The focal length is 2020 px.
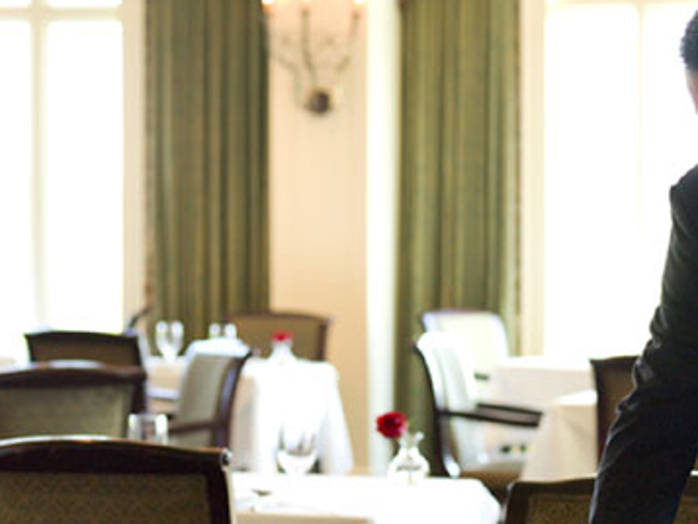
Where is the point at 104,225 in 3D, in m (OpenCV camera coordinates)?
(-1.31, -0.19, 10.87)

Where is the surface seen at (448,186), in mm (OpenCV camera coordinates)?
(511, -386, 10358)

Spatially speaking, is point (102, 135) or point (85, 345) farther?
point (102, 135)

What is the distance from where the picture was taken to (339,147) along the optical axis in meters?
10.2

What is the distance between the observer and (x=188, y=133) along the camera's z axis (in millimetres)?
10664

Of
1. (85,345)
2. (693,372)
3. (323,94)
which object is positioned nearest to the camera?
(693,372)

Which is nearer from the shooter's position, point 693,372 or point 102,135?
point 693,372

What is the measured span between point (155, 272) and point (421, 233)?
1.43m

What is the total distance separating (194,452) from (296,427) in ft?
3.89

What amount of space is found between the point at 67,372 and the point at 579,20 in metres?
5.43

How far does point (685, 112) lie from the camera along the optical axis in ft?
33.1

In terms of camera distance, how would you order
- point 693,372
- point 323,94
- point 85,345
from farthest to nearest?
point 323,94
point 85,345
point 693,372

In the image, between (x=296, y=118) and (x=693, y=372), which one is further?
(x=296, y=118)

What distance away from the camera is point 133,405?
598 cm

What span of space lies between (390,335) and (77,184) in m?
1.91

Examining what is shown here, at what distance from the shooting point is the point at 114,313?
1085cm

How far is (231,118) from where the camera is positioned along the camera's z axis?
10.6 metres

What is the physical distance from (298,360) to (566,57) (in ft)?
8.19

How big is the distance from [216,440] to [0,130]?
459 centimetres

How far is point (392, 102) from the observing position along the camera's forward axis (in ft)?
34.2

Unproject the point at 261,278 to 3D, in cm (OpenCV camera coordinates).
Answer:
(-46, 9, 1058)

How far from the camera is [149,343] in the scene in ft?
35.2

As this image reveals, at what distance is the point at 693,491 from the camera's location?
3183mm
